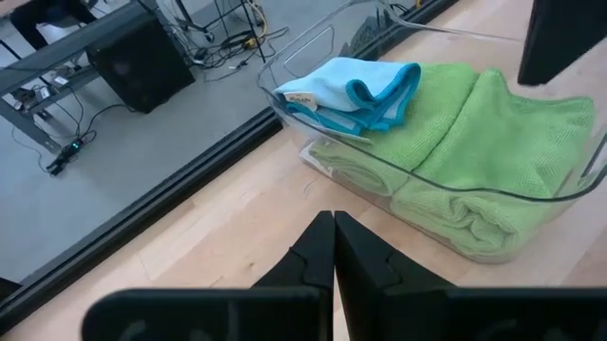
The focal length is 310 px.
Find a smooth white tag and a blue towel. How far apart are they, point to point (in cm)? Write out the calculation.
Smooth white tag: at (298, 98), depth ~ 26.9 cm
Blue towel: at (361, 90), depth ~ 25.0 cm
Difference across the image ~ 5.2 cm
Depth difference = 26.9 - 25.0 = 1.9 cm
Straight-line distance = sqrt(difference across the image**2 + depth difference**2) = sqrt(5.2**2 + 1.9**2) = 5.5 cm
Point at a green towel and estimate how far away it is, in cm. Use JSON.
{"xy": [403, 146], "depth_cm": 25.2}
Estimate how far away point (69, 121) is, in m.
2.40
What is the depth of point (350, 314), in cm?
8.2
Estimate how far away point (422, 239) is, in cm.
25.6
